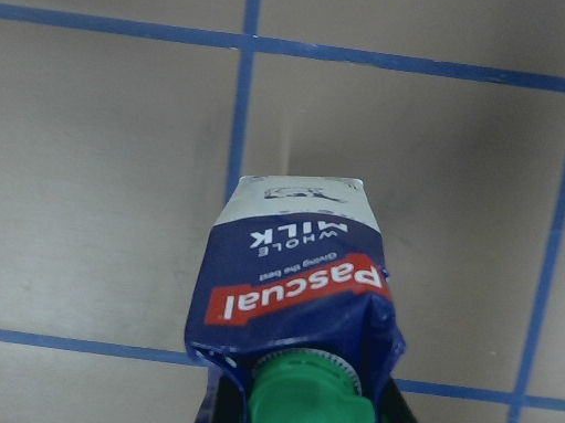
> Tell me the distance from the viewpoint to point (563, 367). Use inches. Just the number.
15.7
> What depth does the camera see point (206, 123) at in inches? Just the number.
14.2
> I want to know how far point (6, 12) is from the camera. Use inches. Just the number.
13.6
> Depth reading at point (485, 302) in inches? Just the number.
15.3
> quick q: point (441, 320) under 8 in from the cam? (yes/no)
No.
